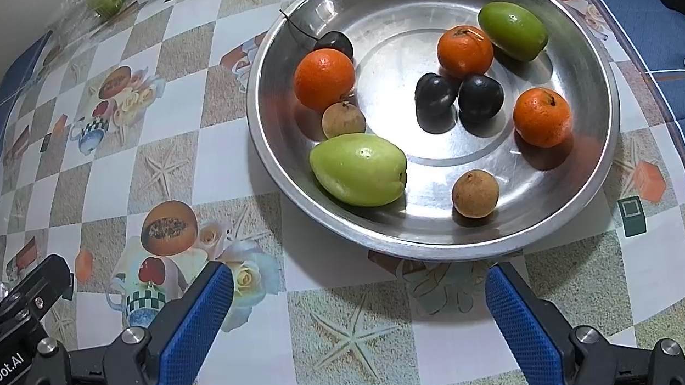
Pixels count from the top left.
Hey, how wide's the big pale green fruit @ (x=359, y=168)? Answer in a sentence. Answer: A gripper closing on the big pale green fruit @ (x=359, y=168) needs an opening of about 5 cm.
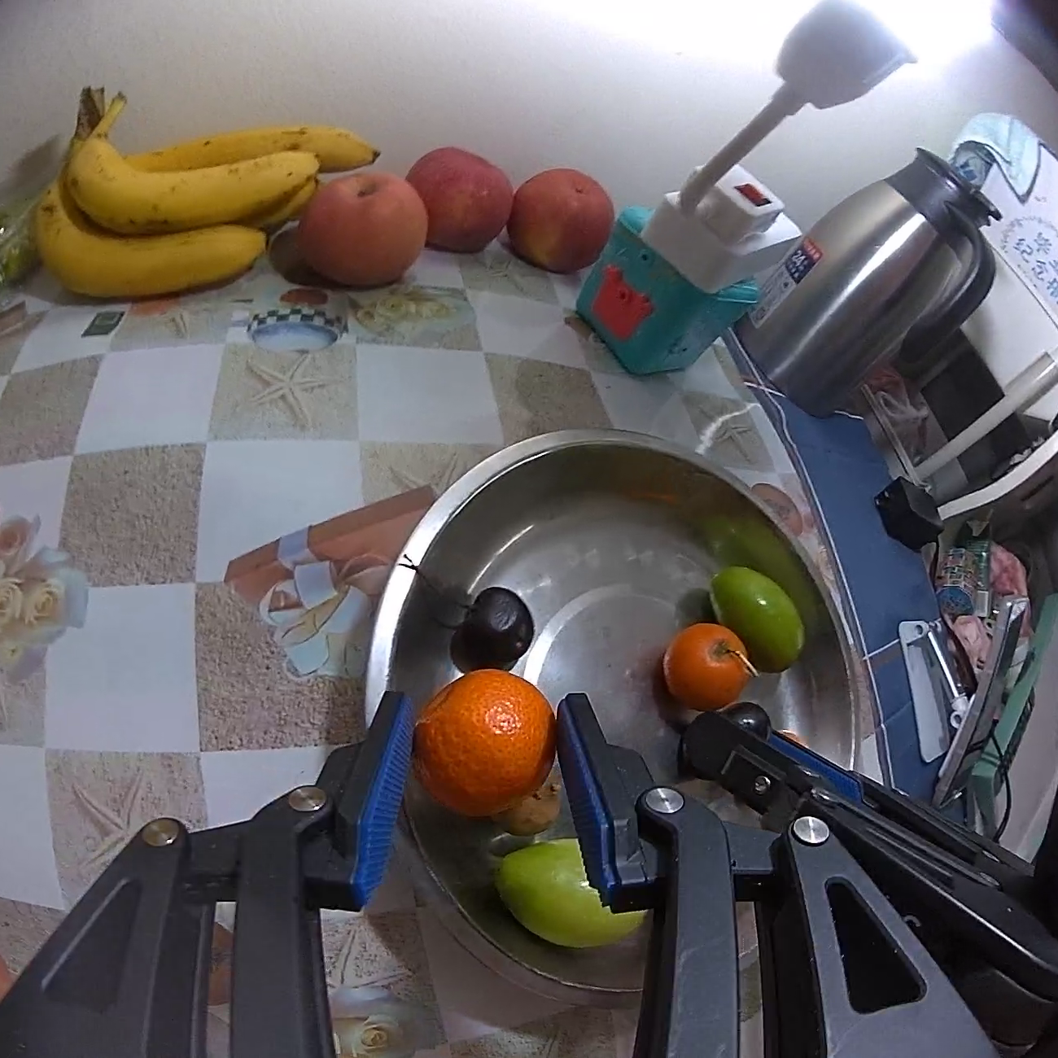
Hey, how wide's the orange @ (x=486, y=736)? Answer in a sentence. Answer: A gripper closing on the orange @ (x=486, y=736) needs an opening of about 4 cm.
